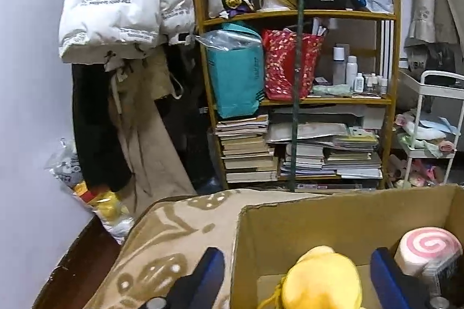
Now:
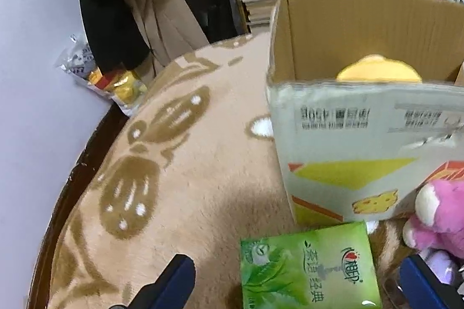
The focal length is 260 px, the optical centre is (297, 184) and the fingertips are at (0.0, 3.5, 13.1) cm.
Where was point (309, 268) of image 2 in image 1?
out of view
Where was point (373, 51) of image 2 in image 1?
[321, 240]
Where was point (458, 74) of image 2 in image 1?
[396, 251]
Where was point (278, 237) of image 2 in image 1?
out of view
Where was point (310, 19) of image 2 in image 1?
[267, 225]
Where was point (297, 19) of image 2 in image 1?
[257, 227]
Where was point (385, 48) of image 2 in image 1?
[333, 233]
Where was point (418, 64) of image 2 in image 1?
[361, 245]
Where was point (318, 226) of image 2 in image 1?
out of view
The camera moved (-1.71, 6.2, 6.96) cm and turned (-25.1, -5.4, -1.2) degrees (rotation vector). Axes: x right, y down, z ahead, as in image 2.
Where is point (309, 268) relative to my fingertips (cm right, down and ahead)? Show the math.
Same point in image 1: out of view, so can't triangulate
Depth by eye ~ 13.1 cm
Right of the camera ~ 0.6 cm
Down from the camera ~ 4.4 cm
From the fingertips = (right, down, depth) - fingertips = (0.6, 4.4, 13.1) - (0.0, 3.5, 13.1) = (0.6, 0.9, 0.0) cm
Between the fingers? yes
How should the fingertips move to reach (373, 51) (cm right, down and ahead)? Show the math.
Same point in image 1: (321, 240)
Lens distortion: too large to triangulate
Depth by eye ~ 20.4 cm
Right of the camera ~ 6.8 cm
Down from the camera ~ -11.9 cm
From the fingertips = (right, down, depth) - fingertips = (6.8, -11.9, 20.4) - (0.0, 3.5, 13.1) = (6.8, -15.4, 7.3) cm
Between the fingers? no
